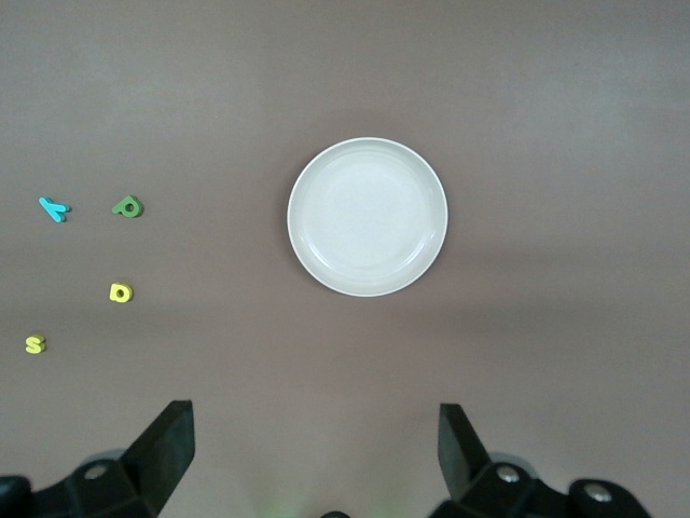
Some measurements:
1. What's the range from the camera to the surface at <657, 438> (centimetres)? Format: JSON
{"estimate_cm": 63}
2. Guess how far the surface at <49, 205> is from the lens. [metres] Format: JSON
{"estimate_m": 0.52}
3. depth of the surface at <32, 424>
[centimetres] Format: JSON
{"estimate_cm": 60}
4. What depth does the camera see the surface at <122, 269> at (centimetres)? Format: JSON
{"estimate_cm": 55}
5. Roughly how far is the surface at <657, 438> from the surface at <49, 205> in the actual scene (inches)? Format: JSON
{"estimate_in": 36}
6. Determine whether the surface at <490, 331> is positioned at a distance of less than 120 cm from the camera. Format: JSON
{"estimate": true}
